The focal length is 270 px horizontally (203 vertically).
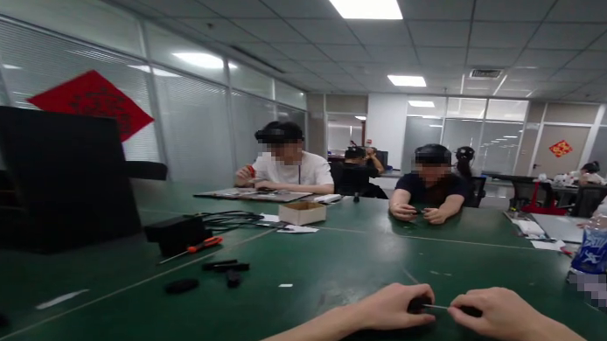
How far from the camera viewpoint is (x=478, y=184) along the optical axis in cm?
229.5

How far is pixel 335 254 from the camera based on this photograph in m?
0.659

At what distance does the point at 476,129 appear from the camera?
5.054 metres

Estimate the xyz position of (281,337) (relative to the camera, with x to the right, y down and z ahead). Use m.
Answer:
(-0.030, 0.245, 0.298)

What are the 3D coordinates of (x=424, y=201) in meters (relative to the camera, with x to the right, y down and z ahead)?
(0.619, 0.202, 1.350)

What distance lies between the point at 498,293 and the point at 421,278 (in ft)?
0.716

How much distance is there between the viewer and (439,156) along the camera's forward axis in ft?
3.931

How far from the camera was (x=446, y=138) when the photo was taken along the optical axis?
5.371m

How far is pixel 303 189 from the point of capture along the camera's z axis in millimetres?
1613

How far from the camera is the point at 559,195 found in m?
2.857

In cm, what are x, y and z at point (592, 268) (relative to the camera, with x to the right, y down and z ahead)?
(60.3, 27.0, 37.8)

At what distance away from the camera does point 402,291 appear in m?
0.332

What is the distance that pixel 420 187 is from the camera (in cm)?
132.2
